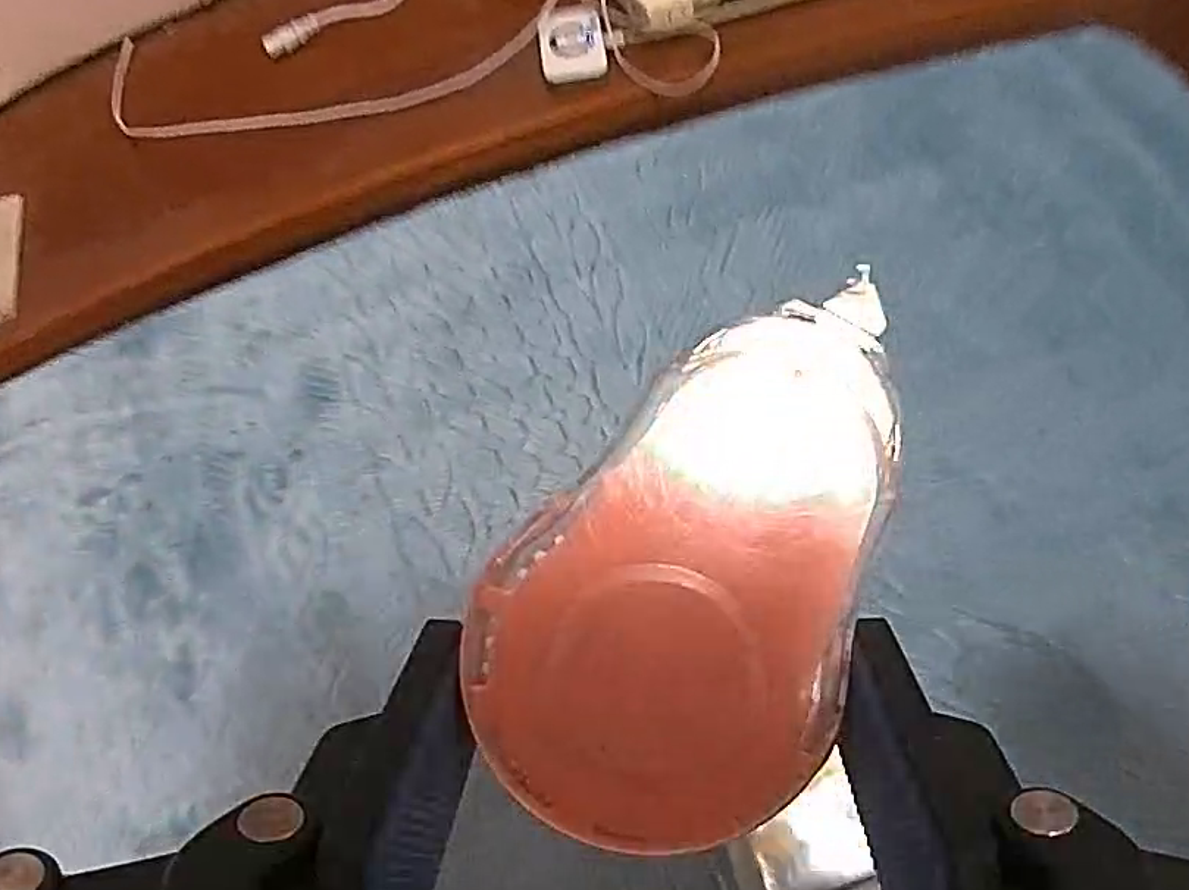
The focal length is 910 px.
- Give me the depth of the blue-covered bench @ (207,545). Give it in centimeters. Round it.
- 28 cm
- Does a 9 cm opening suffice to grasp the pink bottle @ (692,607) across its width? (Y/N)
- Y
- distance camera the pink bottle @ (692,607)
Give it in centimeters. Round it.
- 10 cm
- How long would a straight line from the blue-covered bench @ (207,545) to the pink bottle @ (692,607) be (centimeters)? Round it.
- 24 cm
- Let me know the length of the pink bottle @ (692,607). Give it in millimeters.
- 68 mm
